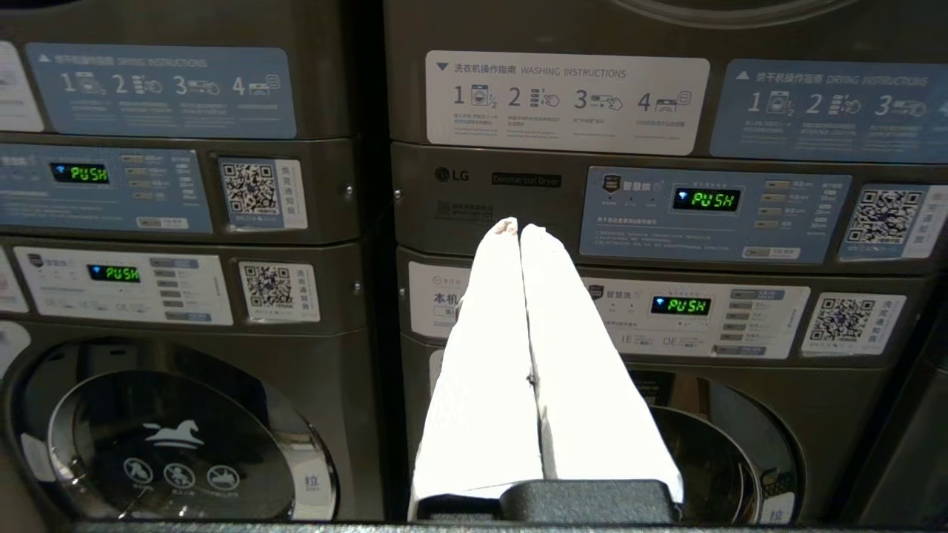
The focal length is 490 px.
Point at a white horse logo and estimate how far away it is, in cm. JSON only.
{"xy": [169, 437], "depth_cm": 78.7}
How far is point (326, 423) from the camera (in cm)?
74.7
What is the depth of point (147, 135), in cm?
55.5
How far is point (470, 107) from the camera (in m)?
0.518
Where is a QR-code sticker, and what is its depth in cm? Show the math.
Location: (854, 319)
Endpoints: (809, 324), (893, 326)
Apparent size = √((893 − 809)² + (326 − 324)²) = 84 px
True size ≈ 10.6 cm
Distance = focal length × true size / apparent size = 490 × 10.6 / 84 = 61.8 cm
